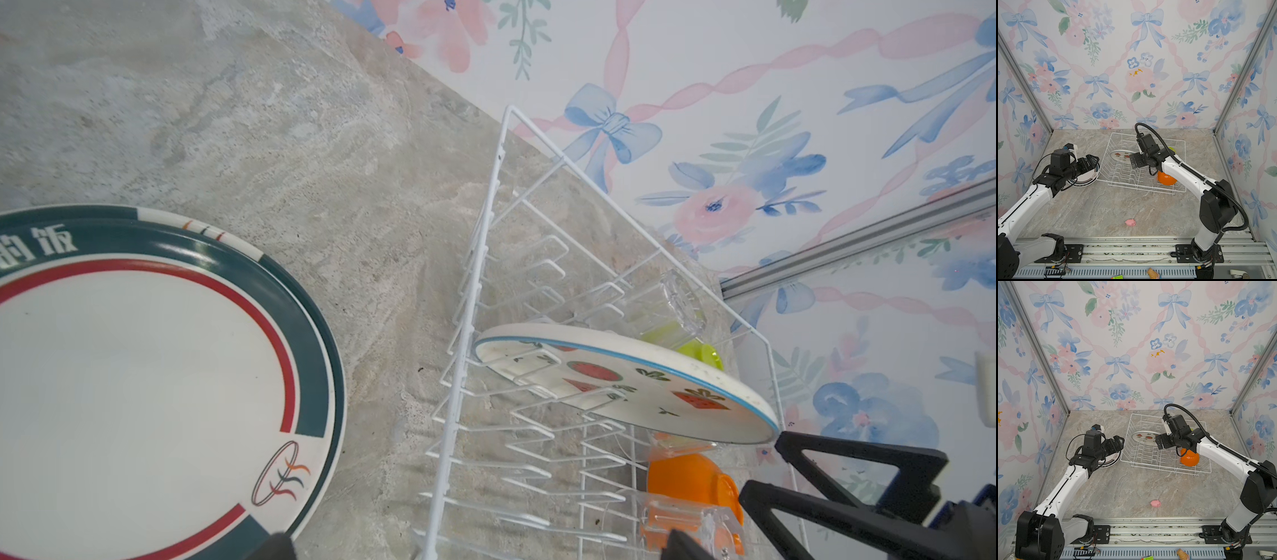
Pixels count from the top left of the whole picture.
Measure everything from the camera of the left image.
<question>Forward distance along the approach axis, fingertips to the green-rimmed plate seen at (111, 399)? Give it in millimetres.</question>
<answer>About 95mm, forward only.</answer>
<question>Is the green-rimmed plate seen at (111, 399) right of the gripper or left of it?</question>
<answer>Easy: left.</answer>
